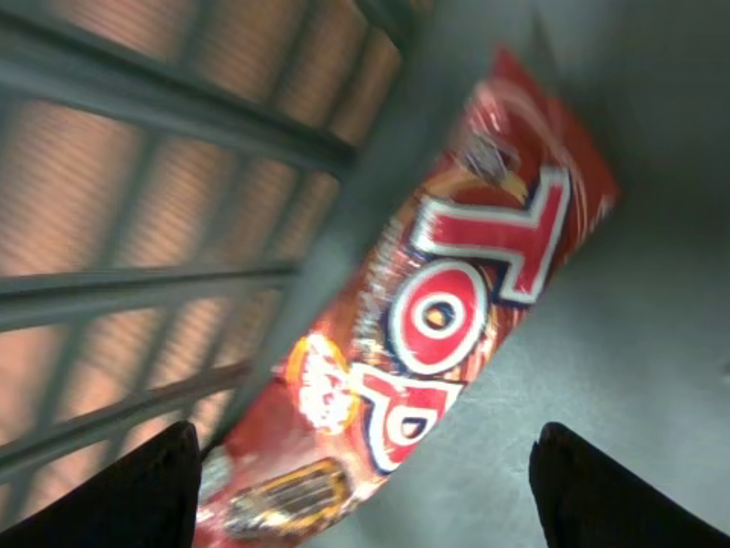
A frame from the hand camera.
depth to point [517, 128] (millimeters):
108
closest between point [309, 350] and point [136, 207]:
point [136, 207]
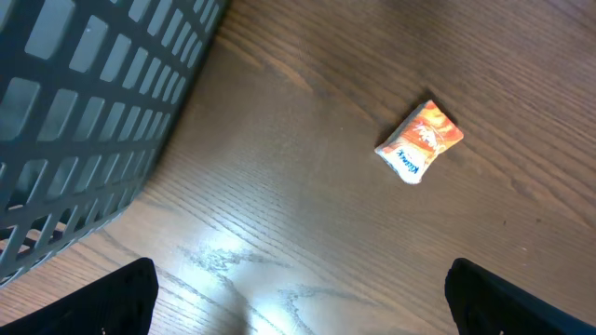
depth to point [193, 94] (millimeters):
330
